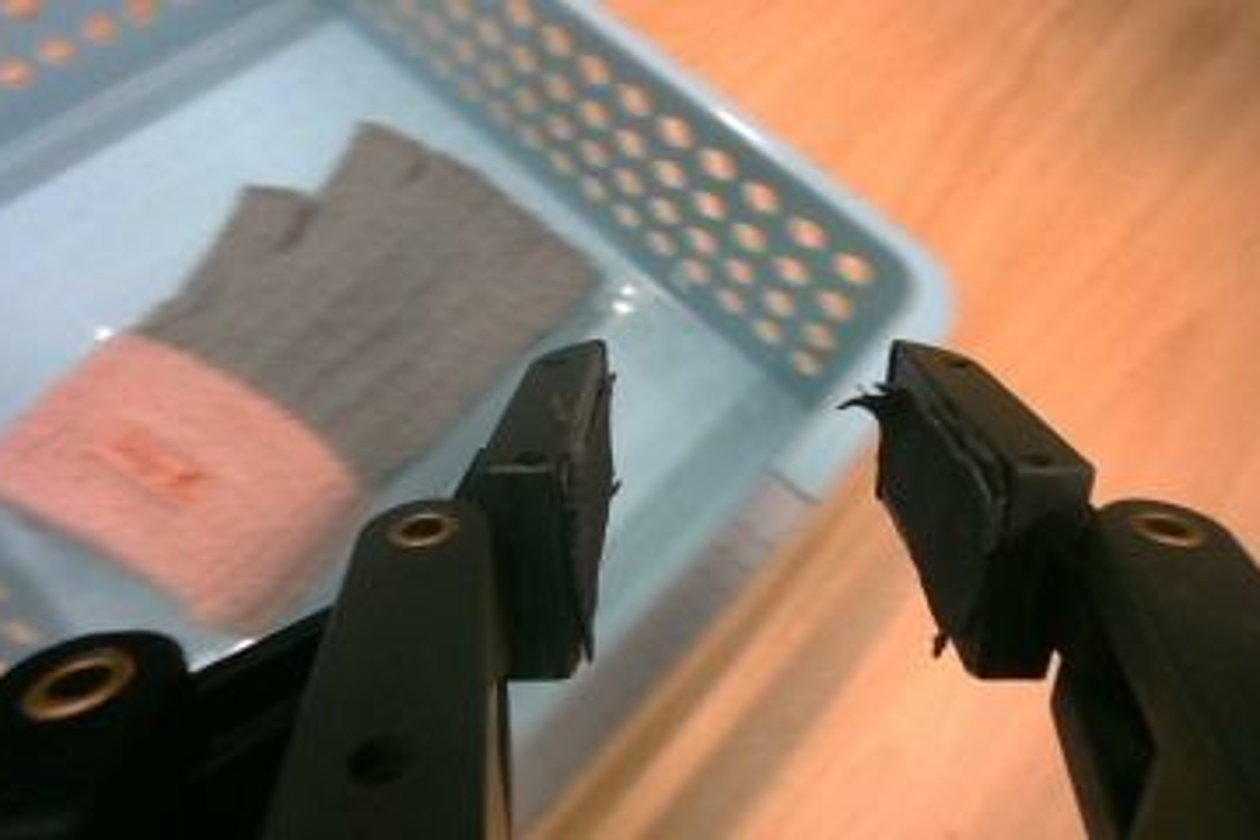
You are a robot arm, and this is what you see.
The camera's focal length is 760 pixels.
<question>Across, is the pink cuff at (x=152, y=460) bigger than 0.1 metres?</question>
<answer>No</answer>
